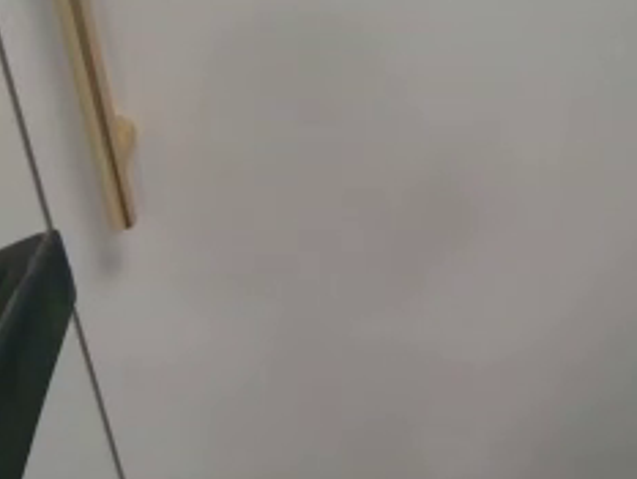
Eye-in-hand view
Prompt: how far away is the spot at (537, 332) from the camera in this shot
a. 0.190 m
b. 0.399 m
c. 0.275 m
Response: b. 0.399 m

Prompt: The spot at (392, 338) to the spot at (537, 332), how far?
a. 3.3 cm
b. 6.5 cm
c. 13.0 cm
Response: b. 6.5 cm

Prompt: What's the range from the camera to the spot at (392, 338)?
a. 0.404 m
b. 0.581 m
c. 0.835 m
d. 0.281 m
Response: a. 0.404 m

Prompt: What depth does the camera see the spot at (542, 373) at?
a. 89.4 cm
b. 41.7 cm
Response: b. 41.7 cm

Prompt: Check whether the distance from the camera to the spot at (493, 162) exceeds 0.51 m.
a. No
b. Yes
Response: a. No

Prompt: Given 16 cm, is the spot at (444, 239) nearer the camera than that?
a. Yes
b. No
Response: b. No

